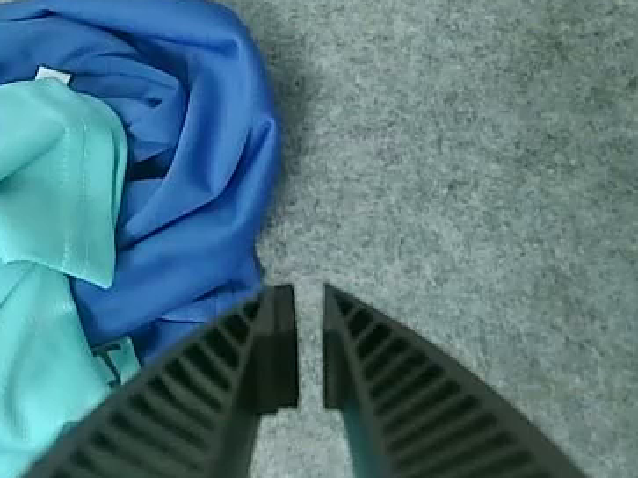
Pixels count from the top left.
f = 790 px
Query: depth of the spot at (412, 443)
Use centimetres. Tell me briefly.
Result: In camera coordinates, the spot at (412, 443) has a depth of 9.7 cm.
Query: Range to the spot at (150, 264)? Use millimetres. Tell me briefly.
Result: Measured from the camera, the spot at (150, 264) is 271 mm away.
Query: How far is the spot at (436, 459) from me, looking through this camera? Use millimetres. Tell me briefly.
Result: The camera is separated from the spot at (436, 459) by 93 mm.
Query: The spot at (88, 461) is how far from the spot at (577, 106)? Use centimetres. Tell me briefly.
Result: Taking depth into account, the spot at (577, 106) and the spot at (88, 461) are 25.2 cm apart.
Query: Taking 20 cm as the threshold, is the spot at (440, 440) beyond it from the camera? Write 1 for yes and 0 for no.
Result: 0
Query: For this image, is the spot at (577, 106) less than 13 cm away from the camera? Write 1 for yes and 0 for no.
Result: 0
